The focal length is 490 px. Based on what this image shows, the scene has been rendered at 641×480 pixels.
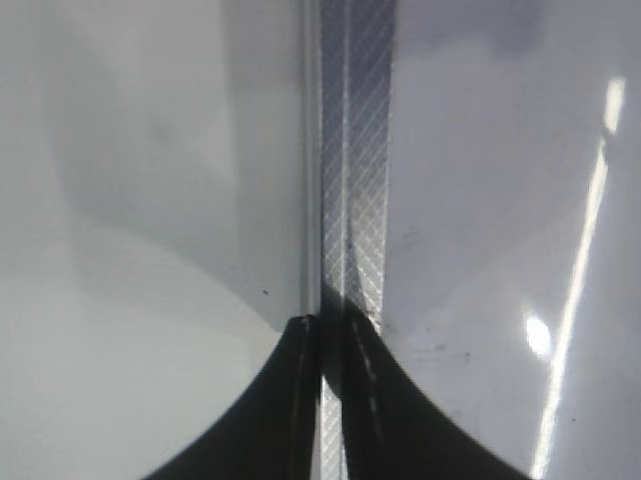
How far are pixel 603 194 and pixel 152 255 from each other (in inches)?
4.70

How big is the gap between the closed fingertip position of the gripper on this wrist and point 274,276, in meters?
0.027

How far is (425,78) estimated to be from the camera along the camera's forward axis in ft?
0.374

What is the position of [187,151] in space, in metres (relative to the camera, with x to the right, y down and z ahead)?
(-0.031, -0.017, 0.114)

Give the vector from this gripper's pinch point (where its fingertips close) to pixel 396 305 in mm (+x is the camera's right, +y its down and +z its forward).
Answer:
(18, -13, 13)

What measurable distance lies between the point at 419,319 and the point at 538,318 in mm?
37

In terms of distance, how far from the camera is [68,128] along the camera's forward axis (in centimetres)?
10.7

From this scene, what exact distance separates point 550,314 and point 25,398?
144mm

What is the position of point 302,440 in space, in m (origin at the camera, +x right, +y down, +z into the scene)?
(-0.002, 0.031, 0.069)

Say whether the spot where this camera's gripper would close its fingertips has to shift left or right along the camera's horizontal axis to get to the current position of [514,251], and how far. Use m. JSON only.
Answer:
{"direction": "right", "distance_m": 0.050}

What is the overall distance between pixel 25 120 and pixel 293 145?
0.057 meters

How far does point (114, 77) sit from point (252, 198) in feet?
0.129

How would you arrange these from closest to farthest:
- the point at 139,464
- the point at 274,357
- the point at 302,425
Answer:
the point at 302,425 → the point at 274,357 → the point at 139,464

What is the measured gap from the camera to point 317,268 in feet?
0.410

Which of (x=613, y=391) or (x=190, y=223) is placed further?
(x=613, y=391)

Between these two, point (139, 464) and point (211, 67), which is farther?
point (139, 464)

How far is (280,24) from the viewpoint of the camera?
0.105 meters

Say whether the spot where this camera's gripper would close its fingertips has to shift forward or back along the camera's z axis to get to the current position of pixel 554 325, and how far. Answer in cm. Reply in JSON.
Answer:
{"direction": "forward", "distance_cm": 2.6}

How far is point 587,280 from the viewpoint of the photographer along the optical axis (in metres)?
0.143

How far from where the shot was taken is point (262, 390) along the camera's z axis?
0.275 ft

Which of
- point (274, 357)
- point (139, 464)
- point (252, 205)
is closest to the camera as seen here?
point (274, 357)

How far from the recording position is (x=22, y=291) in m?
0.117

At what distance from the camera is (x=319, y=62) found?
0.109 meters

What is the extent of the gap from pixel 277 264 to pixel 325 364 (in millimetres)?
27

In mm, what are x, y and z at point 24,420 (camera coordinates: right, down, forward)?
(-77, 51, 128)

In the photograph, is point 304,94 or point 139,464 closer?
point 304,94

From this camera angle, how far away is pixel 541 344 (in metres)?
0.148
